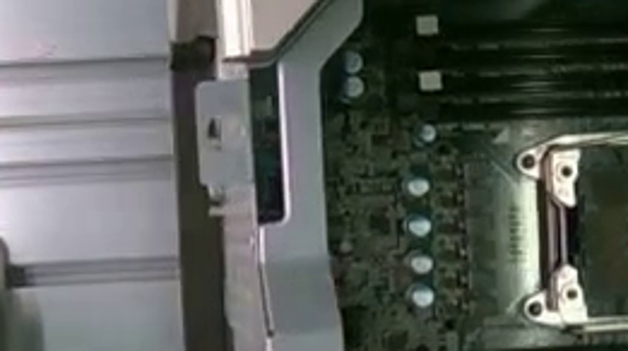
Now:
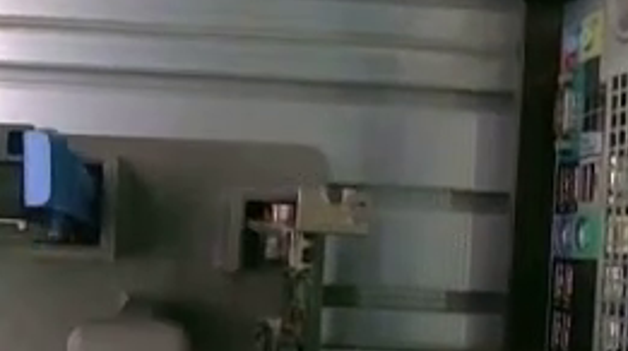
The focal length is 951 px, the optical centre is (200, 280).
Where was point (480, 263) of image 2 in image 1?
[168, 329]
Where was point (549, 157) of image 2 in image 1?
[211, 222]
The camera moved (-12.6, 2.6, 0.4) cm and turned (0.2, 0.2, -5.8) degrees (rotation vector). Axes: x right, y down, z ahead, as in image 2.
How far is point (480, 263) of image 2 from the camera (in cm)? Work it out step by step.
In image 1: (168, 329)
Lens distortion: small
Corrected for the turn = (168, 329) rotated by (-0.2, -0.2, 5.8) degrees = (160, 329)
Disparity in x = 160 − 480 = -320 px
Pixels from centre = 160 − 200 = -40 px
Depth = (focal length × move right − pixels from centre × move ahead) ÷ disparity = (951 × (-12.6) − (-40) × 0.4) ÷ (-320) = (-11982.6 − (-16)) ÷ (-320) = -11966.6 ÷ (-320) = 37.4 cm
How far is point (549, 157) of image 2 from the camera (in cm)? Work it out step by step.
In image 1: (211, 222)
Lens distortion: small
Corrected for the turn = (211, 222) rotated by (-0.2, -0.2, 5.8) degrees = (213, 227)
Disparity in x = 213 − 549 = -336 px
Pixels from centre = 213 − 200 = 13 px
Depth = (focal length × move right − pixels from centre × move ahead) ÷ disparity = (951 × (-12.6) − 13 × 0.4) ÷ (-336) = (-11982.6 − 5.2) ÷ (-336) = -11987.8 ÷ (-336) = 35.7 cm
